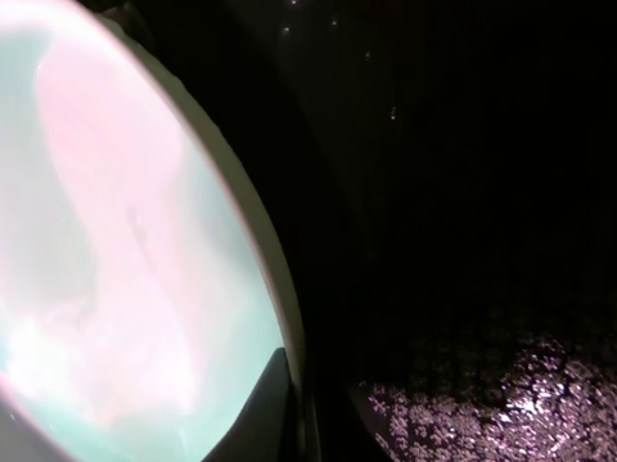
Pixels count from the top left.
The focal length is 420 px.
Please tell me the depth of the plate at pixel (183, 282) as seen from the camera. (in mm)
About 114 mm.
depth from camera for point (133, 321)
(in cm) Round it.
About 13 cm.
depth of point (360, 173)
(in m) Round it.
About 0.09 m.
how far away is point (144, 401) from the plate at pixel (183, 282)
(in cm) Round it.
About 5 cm.
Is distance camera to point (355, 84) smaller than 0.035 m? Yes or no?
No.
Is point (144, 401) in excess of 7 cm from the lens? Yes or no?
Yes.
